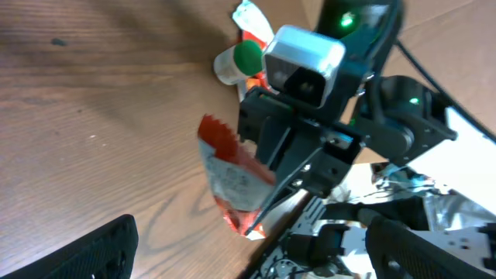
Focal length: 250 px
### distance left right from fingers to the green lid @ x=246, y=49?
That's 0.6 cm left.

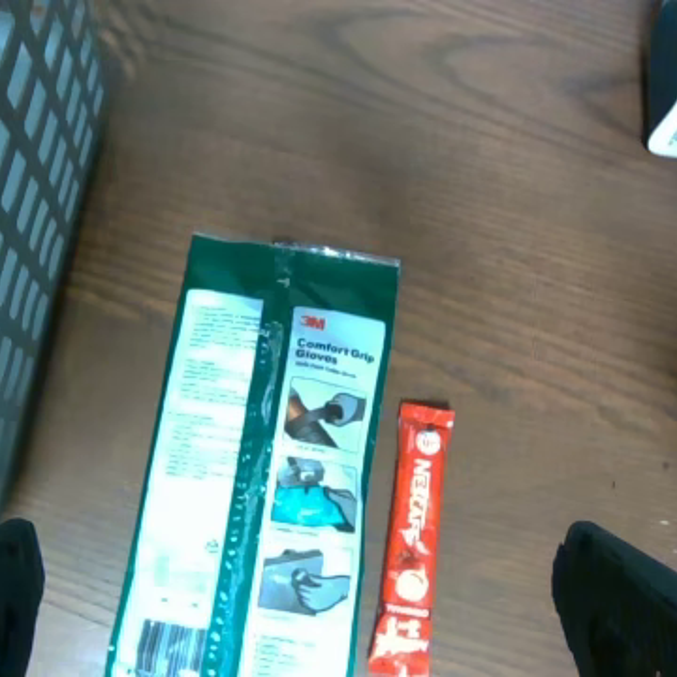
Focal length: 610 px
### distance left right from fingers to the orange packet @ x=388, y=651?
That's 5.4 cm right.

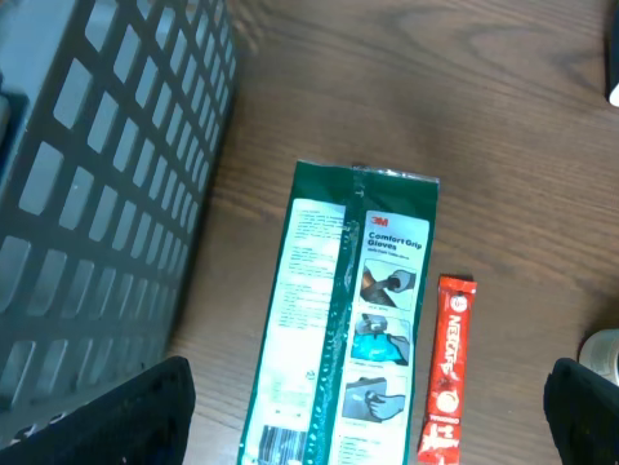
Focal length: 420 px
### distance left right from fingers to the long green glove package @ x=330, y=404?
That's 2.9 cm left.

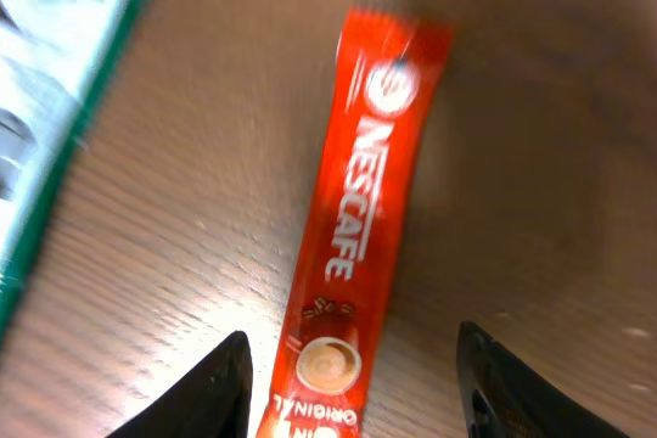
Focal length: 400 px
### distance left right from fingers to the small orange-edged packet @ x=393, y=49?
That's 1.4 cm right.

